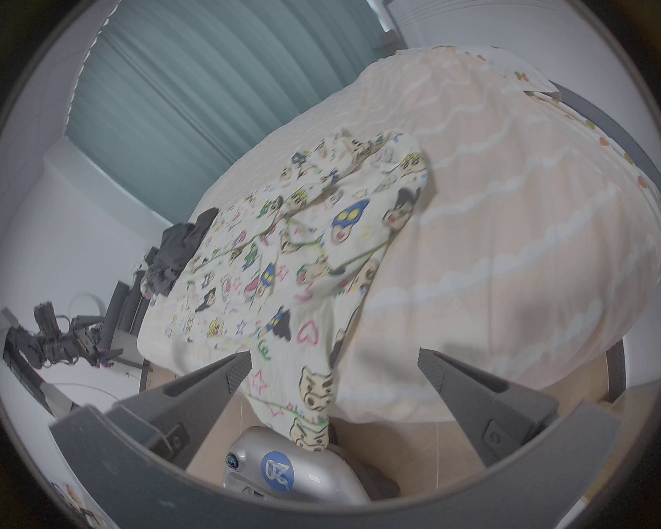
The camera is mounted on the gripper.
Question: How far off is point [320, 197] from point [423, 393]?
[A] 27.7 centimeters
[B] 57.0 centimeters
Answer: A

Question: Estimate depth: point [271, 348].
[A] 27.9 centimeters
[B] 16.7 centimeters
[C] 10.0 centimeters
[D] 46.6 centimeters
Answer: B

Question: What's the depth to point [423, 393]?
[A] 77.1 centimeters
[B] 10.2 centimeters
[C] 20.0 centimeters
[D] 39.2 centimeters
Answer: B

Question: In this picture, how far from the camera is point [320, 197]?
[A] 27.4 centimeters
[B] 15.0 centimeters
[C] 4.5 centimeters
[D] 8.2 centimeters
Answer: A

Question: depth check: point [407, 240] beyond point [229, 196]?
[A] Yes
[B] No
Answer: B

